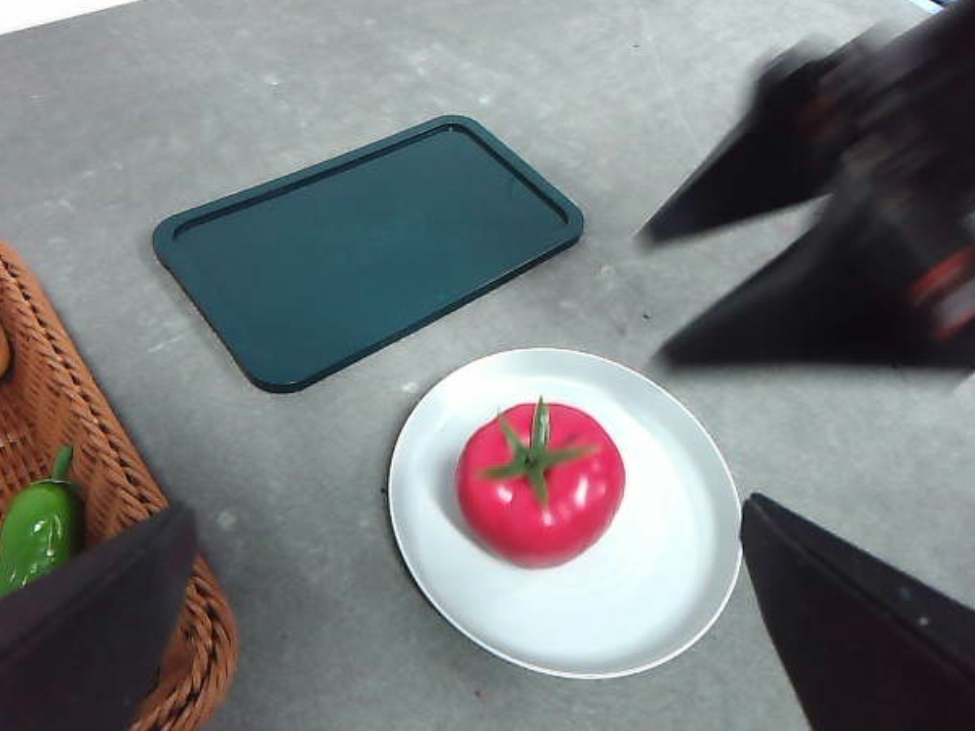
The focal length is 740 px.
**Question:** Which lateral direction decreases the gripper's distance from the tomato located at x=541, y=475?
**Answer:** right

**Question:** With the gripper held still, toward which side of the image should the brown wicker basket located at x=2, y=437 be moved to come in line with it?
**Answer:** right

**Question:** Is the tomato located at x=541, y=475 on the right-hand or left-hand side of the dark rectangular tray located at x=314, y=267 in this picture?
**Answer:** right

**Question:** Would moving the gripper ahead by 660 mm carry its fingertips past the dark rectangular tray located at x=314, y=267? (Y/N)
**Answer:** Y

**Question:** Tell me if the brown wicker basket located at x=2, y=437 is up or down from the dark rectangular tray located at x=314, y=267 in this photo.
**Answer:** down

